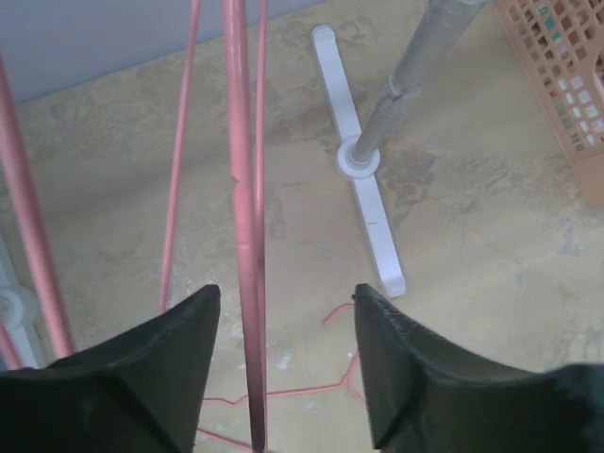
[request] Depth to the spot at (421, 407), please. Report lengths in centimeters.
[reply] Approx. 6.5 cm.
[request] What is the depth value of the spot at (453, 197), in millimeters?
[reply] Approx. 512 mm.
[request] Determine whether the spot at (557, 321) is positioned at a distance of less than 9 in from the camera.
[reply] No.
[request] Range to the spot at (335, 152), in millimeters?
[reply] Approx. 510 mm.
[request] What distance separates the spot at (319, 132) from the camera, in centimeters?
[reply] Approx. 51.1 cm.
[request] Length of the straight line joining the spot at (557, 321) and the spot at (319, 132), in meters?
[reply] Approx. 0.423 m.
